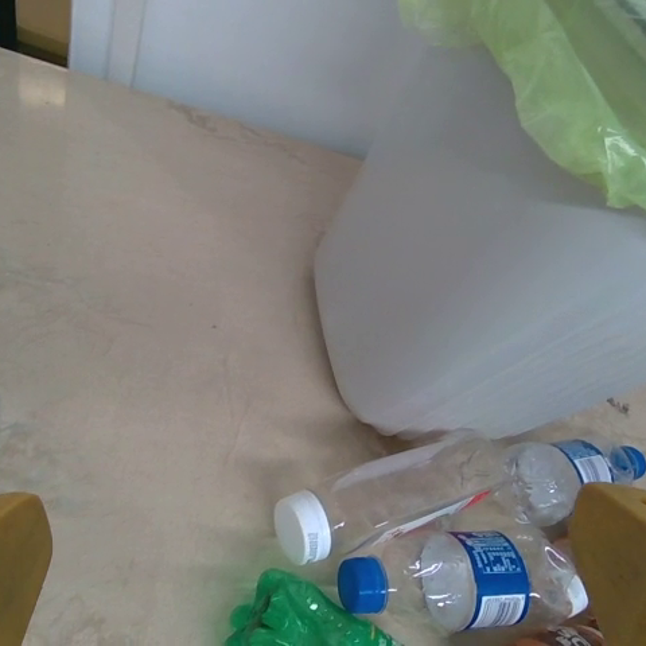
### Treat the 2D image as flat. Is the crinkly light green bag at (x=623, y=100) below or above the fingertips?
above

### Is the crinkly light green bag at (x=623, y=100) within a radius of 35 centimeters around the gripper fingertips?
yes

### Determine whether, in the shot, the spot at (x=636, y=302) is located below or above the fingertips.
above

